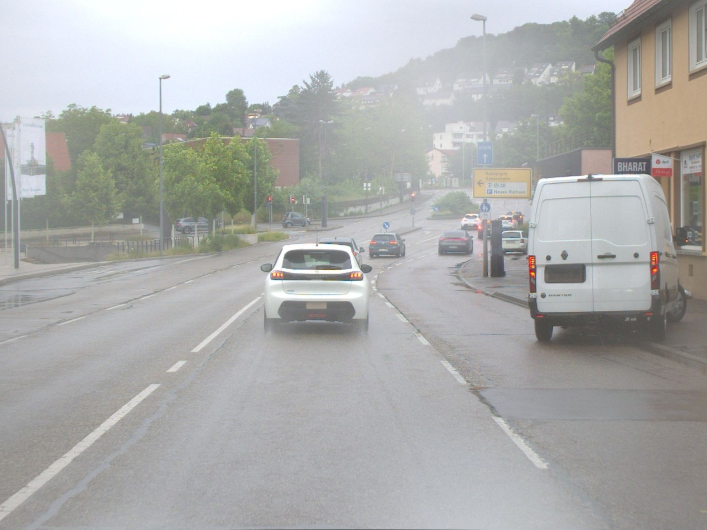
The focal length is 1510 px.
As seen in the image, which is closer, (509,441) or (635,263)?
(509,441)

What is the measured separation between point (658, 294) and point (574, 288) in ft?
4.01

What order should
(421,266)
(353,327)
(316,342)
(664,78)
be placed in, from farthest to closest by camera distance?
(421,266) > (664,78) > (353,327) > (316,342)

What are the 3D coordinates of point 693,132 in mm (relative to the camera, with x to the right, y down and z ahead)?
(7812, -3029, 34819)

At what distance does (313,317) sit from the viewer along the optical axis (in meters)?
24.1

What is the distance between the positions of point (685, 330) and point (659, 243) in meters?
2.79

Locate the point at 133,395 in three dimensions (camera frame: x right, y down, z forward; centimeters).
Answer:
(-212, 125, 1460)

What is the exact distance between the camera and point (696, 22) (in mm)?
34556

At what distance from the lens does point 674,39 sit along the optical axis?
3732 centimetres

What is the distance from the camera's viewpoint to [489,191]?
194 ft

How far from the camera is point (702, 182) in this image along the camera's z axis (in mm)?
35140

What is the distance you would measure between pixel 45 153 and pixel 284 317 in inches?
2275

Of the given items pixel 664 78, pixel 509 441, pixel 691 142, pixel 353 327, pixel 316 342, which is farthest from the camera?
pixel 664 78

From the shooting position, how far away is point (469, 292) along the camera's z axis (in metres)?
59.3

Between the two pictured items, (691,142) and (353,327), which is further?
(691,142)

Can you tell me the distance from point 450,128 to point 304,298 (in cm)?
3649

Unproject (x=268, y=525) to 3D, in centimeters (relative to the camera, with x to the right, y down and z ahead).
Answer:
(-45, 139, 812)

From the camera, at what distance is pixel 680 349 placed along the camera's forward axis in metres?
21.0

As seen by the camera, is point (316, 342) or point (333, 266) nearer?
point (316, 342)

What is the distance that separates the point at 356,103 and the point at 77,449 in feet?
160

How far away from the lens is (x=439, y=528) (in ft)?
26.3

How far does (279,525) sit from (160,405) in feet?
18.5

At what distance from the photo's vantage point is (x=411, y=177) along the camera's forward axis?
5932 centimetres
